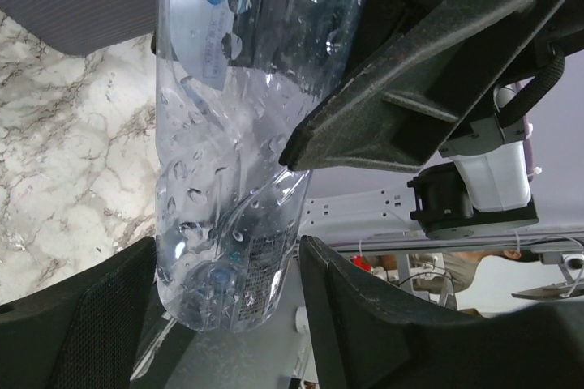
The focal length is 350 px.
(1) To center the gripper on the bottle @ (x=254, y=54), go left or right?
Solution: Right
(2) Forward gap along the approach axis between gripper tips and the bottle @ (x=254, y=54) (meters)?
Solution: About 0.011 m
